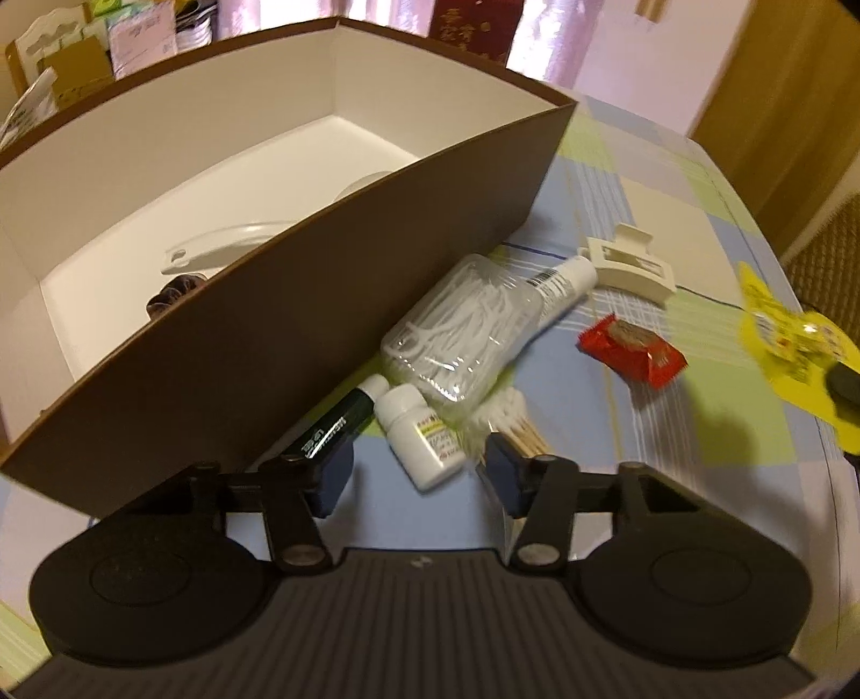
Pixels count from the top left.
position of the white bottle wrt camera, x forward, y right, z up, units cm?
18.1, 0.0, -4.7
